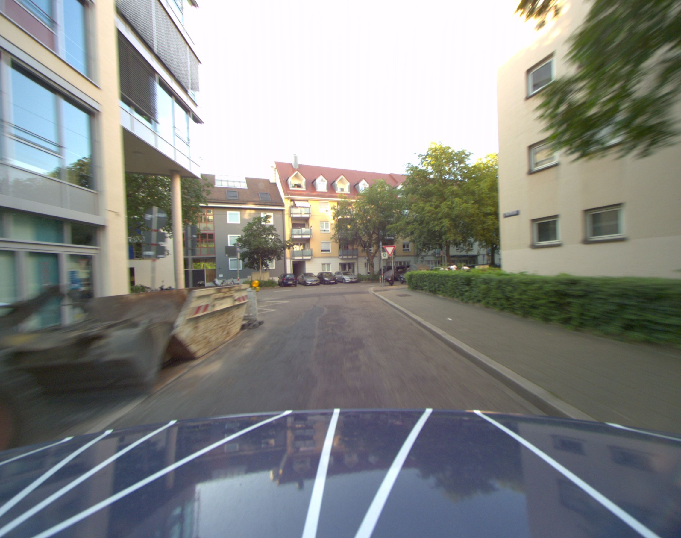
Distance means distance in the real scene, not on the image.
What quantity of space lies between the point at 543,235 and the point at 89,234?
53.4 feet

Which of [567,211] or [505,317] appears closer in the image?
[505,317]

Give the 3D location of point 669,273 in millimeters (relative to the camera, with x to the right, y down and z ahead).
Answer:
(8457, 107, 7119)

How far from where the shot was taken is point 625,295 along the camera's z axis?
4614mm

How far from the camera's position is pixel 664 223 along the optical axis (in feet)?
23.6

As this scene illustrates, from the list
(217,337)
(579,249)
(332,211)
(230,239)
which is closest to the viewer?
(217,337)

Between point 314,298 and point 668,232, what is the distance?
551 inches

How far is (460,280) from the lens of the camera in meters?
10.8

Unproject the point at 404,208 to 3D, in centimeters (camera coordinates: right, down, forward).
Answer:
(641, -608, 2756)

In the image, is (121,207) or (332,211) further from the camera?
(332,211)

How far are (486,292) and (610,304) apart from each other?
392 centimetres

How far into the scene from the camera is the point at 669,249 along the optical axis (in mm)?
7122

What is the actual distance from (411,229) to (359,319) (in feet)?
57.6

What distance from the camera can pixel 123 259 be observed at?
8621 millimetres

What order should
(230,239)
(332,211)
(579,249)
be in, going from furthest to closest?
(332,211) > (230,239) > (579,249)

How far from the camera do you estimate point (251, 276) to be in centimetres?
3150

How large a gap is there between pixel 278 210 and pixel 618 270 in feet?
109

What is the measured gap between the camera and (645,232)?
24.6 feet

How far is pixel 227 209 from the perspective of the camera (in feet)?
110

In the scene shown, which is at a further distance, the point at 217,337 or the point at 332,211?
the point at 332,211

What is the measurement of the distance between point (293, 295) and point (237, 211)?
2001cm

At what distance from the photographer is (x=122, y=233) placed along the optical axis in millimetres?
8641

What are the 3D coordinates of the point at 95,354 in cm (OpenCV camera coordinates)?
(-285, 99, 311)
